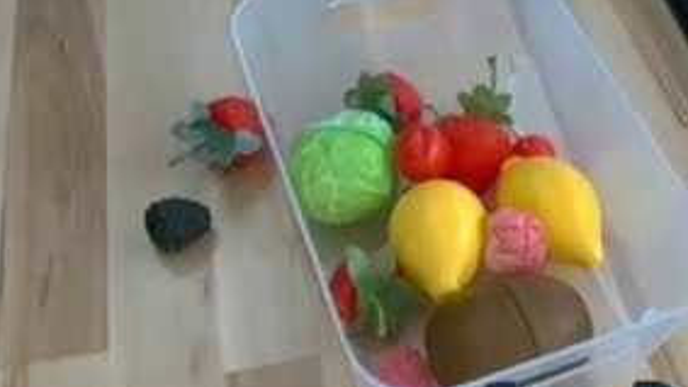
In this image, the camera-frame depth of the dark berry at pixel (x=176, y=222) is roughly 35.8 cm.
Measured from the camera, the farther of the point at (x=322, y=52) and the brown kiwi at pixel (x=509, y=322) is the point at (x=322, y=52).
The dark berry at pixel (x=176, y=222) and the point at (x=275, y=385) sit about 8.4 cm from each other.
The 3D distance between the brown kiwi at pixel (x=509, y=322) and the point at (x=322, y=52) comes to 17.2 cm.
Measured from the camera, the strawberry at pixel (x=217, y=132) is 37.8 cm away.
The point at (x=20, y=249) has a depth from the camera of 37.3 cm.
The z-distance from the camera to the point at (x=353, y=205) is 34.5 cm.
